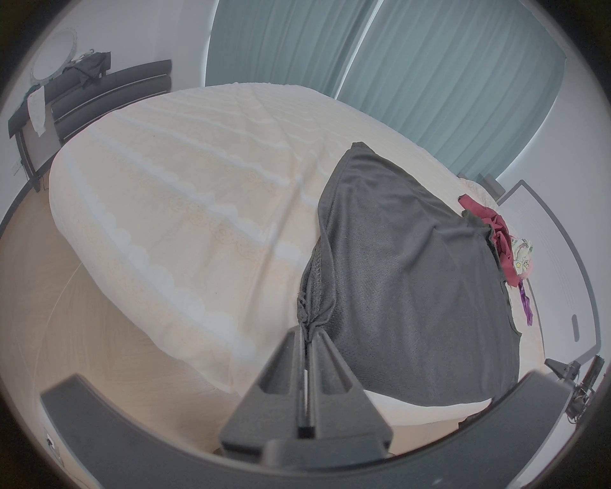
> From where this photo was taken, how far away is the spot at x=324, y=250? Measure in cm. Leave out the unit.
12.7
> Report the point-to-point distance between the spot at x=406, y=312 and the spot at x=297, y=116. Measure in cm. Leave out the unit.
46.8
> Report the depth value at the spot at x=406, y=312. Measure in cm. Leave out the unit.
12.3
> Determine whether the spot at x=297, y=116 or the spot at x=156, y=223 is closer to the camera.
spot at x=156, y=223
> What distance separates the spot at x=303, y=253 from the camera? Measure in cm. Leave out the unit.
13.9
